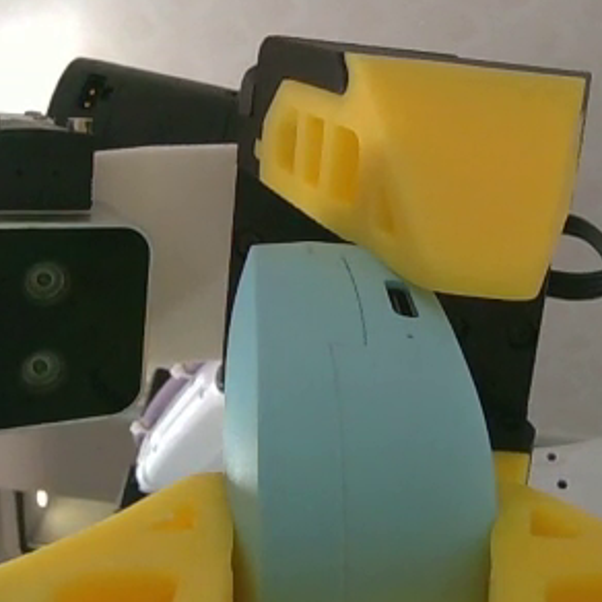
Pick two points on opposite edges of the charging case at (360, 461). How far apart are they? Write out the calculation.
Real span ≈ 2.7 cm
Opposite edges: (225, 476), (489, 448)
Span in pixels = √((489 − 225)² + (476 − 448)²) = 265 px
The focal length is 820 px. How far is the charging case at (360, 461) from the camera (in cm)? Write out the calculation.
Depth = focal length × real span / span in pixels = 820 × 2.7 / 265 = 8.4 cm
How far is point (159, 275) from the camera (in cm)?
17.9
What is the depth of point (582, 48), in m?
0.67
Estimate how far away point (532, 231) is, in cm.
10.0
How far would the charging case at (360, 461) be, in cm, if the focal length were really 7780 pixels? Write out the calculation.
Depth = focal length × real span / span in pixels = 7780 × 2.7 / 265 = 79.3 cm
